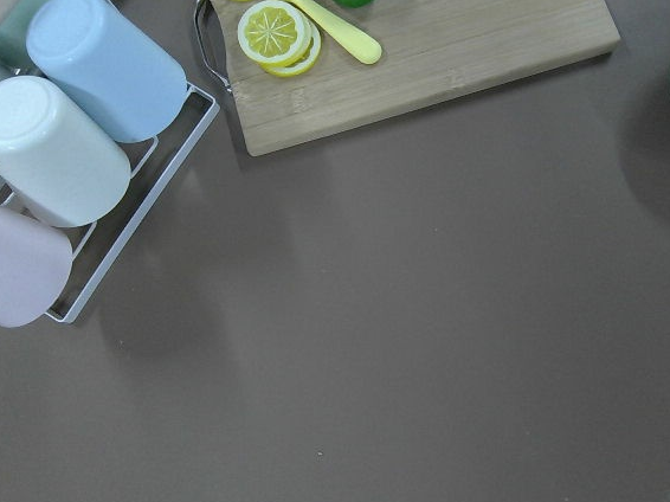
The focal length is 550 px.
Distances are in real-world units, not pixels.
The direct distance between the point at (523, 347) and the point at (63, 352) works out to 37.2 centimeters.
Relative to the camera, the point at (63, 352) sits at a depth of 45.9 centimeters.
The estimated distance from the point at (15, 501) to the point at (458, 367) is 36.4 centimeters.
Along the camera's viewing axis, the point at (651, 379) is 41.5 centimeters out.
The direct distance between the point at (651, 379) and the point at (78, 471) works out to 45.2 centimeters.
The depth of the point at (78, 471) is 44.0 centimeters.
